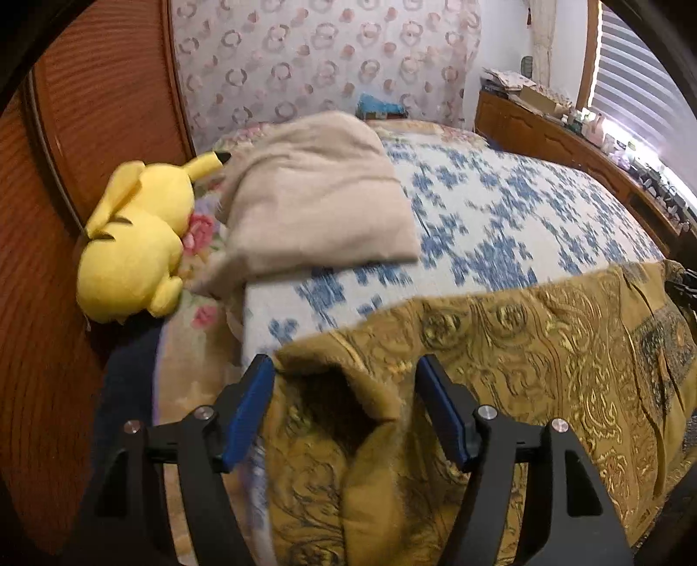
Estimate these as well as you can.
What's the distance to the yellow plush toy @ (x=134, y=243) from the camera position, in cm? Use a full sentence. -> In camera coordinates, the yellow plush toy @ (x=134, y=243) has a depth of 35.3 cm.
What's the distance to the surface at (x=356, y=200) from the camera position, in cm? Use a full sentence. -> In camera coordinates, the surface at (x=356, y=200) has a depth of 18.2 cm.
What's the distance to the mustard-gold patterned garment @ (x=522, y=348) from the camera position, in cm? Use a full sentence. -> In camera coordinates, the mustard-gold patterned garment @ (x=522, y=348) has a depth of 12.2 cm.
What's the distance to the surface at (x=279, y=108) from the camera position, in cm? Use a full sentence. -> In camera coordinates, the surface at (x=279, y=108) has a depth of 156.8 cm.
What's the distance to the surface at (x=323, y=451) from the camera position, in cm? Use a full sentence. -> In camera coordinates, the surface at (x=323, y=451) has a depth of 10.1 cm.
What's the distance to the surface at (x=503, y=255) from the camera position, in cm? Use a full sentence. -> In camera coordinates, the surface at (x=503, y=255) has a depth of 19.1 cm.
